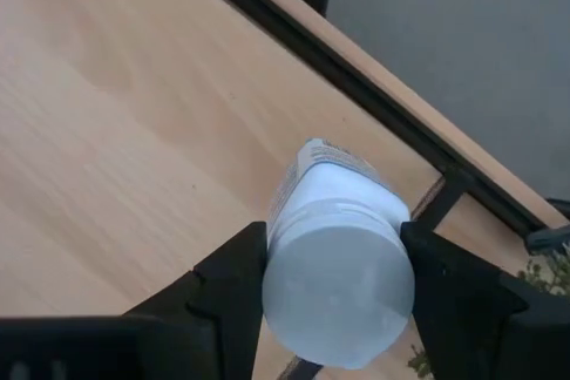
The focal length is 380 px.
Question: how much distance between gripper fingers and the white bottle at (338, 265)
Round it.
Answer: Approx. 2 centimetres.

